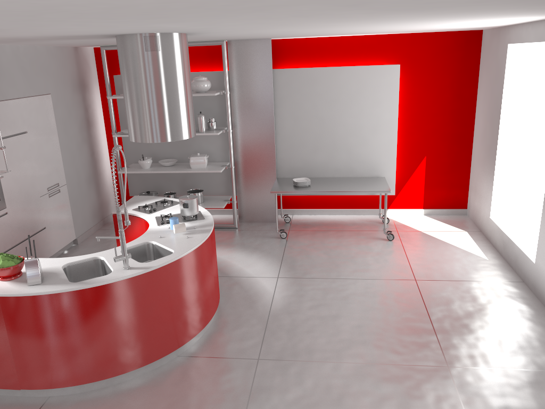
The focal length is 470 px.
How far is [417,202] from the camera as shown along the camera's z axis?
7095 millimetres

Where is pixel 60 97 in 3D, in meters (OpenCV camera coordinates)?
(-2.75, -1.39, 6.11)

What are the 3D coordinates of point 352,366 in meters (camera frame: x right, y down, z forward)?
(0.63, 1.28, 3.74)

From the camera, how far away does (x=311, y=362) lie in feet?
12.5

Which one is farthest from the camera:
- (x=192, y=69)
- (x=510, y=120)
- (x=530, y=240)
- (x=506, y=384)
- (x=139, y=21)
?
(x=192, y=69)

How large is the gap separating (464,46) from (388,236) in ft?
9.10

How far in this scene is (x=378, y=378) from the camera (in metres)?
3.59

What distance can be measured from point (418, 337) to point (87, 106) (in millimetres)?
5404

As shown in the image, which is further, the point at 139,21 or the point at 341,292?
the point at 341,292

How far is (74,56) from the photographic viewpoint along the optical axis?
6.44m

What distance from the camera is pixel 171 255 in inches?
149

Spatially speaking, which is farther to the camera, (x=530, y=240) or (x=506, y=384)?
(x=530, y=240)

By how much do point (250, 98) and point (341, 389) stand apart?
425 cm

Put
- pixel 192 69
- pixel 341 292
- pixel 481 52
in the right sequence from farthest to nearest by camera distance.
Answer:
1. pixel 192 69
2. pixel 481 52
3. pixel 341 292

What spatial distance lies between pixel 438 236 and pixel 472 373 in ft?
9.47

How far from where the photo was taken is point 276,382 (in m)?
3.60

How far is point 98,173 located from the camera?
7.10 metres

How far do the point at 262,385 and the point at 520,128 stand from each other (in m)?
4.34

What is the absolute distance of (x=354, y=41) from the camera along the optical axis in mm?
6518

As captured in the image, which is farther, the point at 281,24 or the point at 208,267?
the point at 208,267

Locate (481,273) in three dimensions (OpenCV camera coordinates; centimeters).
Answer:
(230, 76, 519)

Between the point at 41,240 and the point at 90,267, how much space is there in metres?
2.32

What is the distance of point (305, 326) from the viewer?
4.33 metres
